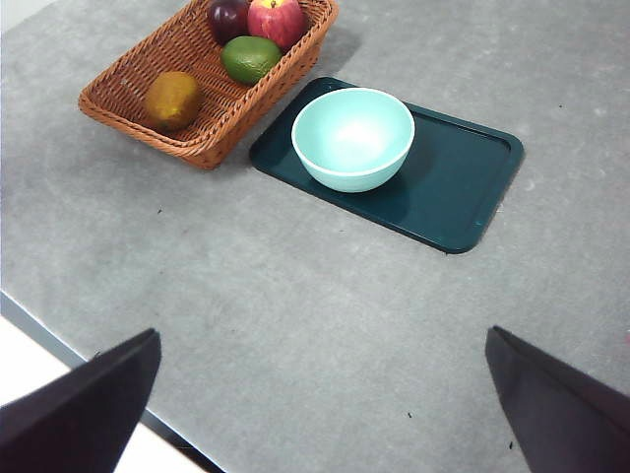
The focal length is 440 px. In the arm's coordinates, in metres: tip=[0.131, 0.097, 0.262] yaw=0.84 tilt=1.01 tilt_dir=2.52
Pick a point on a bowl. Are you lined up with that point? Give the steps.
Bowl: pixel (353, 137)
Going straight down, the gripper lands: below the image
Error right in the image ~ -0.002 m
Error up in the image ~ 0.322 m
Image right, in the arm's axes = (cos(yaw), sin(yaw)) = (cos(0.84), sin(0.84)) = (0.667, 0.745)
Image up, in the arm's axes = (-sin(yaw), cos(yaw)) = (-0.745, 0.667)
Move = error right * image right + error up * image up = -0.002 * (0.667, 0.745) + 0.322 * (-0.745, 0.667) = (-0.241, 0.213) m
New position = tip + move = (0.131, 0.097) + (-0.241, 0.213) = (-0.110, 0.310) m
Length of the move = sqrt((-0.241)**2 + 0.213**2) = 0.322 m
Lined up (within 0.02 m)? 0.322 >= 0.02, so no
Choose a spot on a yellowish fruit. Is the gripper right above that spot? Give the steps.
Yellowish fruit: pixel (175, 100)
Going straight down, the gripper lands: below the image
Error right in the image ~ -0.193 m
Error up in the image ~ 0.359 m
Image right, in the arm's axes = (cos(yaw), sin(yaw)) = (cos(0.84), sin(0.84)) = (0.667, 0.745)
Image up, in the arm's axes = (-sin(yaw), cos(yaw)) = (-0.745, 0.667)
Move = error right * image right + error up * image up = -0.193 * (0.667, 0.745) + 0.359 * (-0.745, 0.667) = (-0.396, 0.096) m
New position = tip + move = (0.131, 0.097) + (-0.396, 0.096) = (-0.265, 0.193) m
Length of the move = sqrt((-0.396)**2 + 0.096**2) = 0.407 m
Lined up (within 0.02 m)? 0.407 >= 0.02, so no
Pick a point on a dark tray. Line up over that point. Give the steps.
Dark tray: pixel (464, 176)
Going straight down, the gripper lands: below the image
Error right in the image ~ 0.108 m
Error up in the image ~ 0.272 m
Image right, in the arm's axes = (cos(yaw), sin(yaw)) = (cos(0.84), sin(0.84)) = (0.667, 0.745)
Image up, in the arm's axes = (-sin(yaw), cos(yaw)) = (-0.745, 0.667)
Move = error right * image right + error up * image up = 0.108 * (0.667, 0.745) + 0.272 * (-0.745, 0.667) = (-0.131, 0.262) m
New position = tip + move = (0.131, 0.097) + (-0.131, 0.262) = (0.000, 0.359) m
Length of the move = sqrt((-0.131)**2 + 0.262**2) = 0.293 m
Lined up before the move (within 0.02 m)? 0.293 >= 0.02, so no
